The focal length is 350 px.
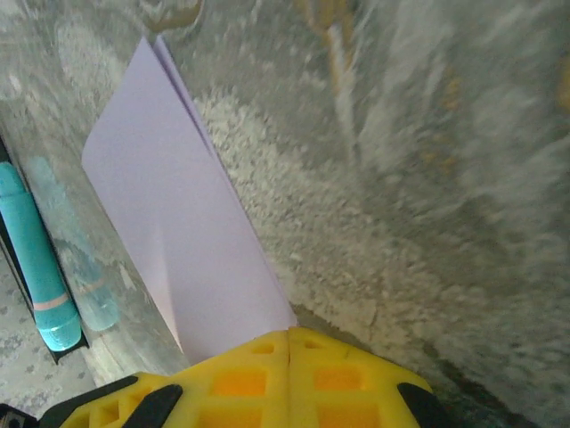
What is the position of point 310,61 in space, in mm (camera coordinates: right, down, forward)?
(4, -27, 61)

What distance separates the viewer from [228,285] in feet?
0.371

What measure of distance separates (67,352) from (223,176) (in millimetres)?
512

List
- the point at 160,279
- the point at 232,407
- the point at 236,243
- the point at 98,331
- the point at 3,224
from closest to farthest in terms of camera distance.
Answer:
the point at 232,407 < the point at 236,243 < the point at 160,279 < the point at 98,331 < the point at 3,224

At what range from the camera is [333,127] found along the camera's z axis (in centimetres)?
6.2

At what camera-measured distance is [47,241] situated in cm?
41.4

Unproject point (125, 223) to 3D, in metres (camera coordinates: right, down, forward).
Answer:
(-0.080, 0.004, 0.172)

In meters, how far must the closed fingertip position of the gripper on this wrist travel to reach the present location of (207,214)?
0.046

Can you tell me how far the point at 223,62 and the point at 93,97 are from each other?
0.319ft

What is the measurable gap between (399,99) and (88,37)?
129mm

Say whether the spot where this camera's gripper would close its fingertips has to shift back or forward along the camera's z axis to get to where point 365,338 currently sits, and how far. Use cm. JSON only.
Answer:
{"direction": "back", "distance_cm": 1.9}

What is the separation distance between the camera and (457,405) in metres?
0.063

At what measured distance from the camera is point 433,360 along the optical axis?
0.208 ft

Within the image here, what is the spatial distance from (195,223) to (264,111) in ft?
0.179

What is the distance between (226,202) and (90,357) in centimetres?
57.9

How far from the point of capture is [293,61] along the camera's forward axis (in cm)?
6.4

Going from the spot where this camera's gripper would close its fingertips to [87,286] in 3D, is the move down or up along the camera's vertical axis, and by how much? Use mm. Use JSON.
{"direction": "down", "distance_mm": 33}

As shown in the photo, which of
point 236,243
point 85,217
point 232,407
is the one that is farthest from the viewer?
point 85,217

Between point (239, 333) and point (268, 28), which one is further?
point (239, 333)

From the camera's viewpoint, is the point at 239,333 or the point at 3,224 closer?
the point at 239,333

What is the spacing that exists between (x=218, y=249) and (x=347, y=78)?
7.0 centimetres

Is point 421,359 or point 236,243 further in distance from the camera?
point 236,243

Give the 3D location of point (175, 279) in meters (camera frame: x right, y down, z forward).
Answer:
(-0.047, 0.028, 0.147)

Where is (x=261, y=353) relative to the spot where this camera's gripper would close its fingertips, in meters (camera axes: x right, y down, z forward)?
(-0.007, -0.005, -0.017)

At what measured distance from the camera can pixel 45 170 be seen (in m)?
0.287

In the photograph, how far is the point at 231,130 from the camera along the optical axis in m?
0.084

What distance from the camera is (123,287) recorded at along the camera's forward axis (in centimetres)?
22.2
